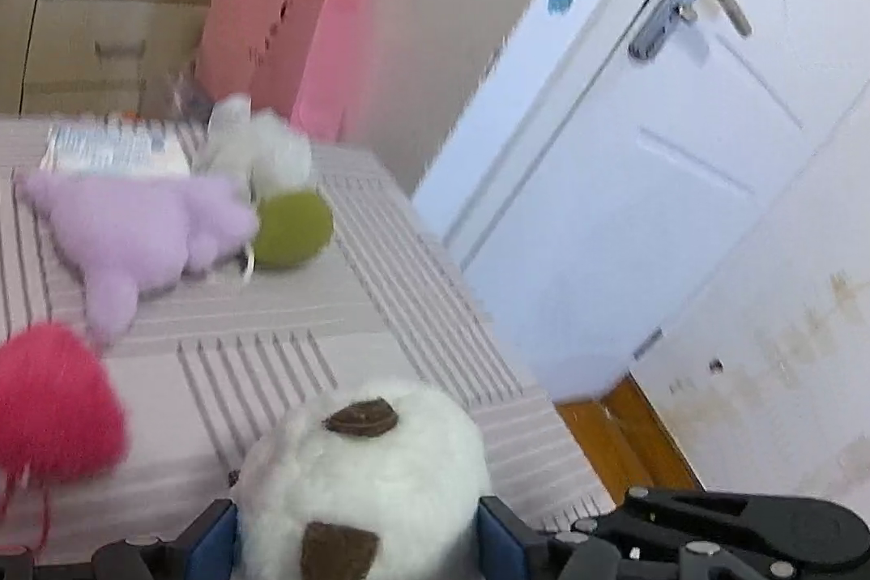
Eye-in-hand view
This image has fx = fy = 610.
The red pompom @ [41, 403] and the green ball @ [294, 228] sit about 176 millimeters from each other.
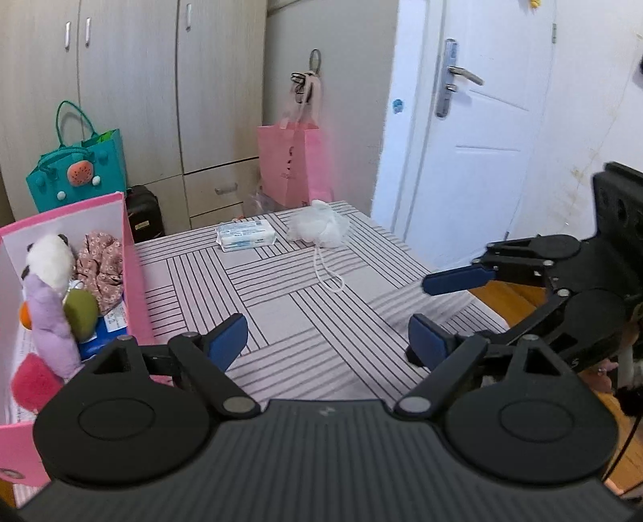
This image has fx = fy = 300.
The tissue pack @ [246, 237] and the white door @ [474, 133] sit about 796 millimeters from each other.
